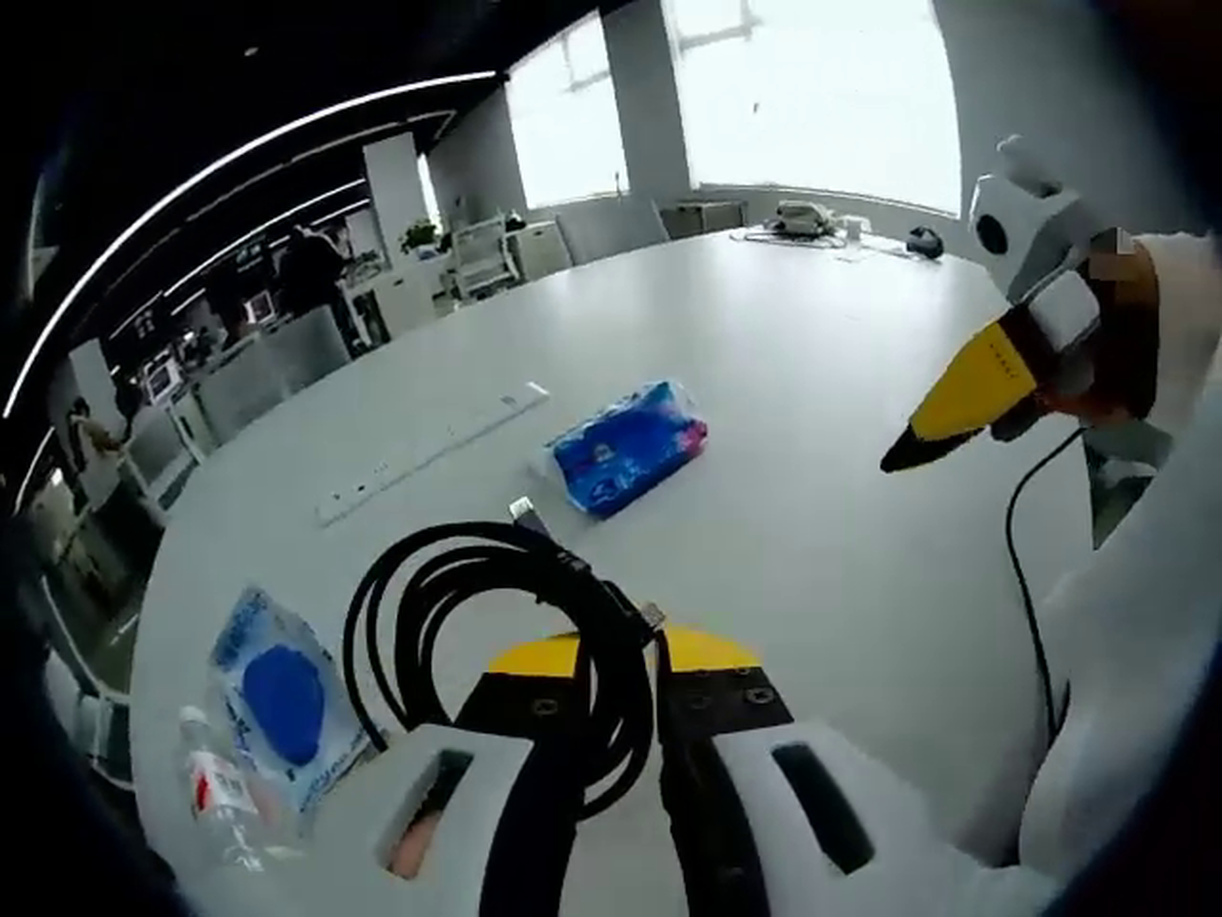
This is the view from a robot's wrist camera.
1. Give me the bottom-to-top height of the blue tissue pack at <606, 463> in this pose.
3.2 cm
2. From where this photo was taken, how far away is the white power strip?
34.9 cm
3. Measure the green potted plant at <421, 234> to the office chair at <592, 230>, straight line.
246.9 cm
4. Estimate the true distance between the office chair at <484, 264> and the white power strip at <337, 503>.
298.6 cm
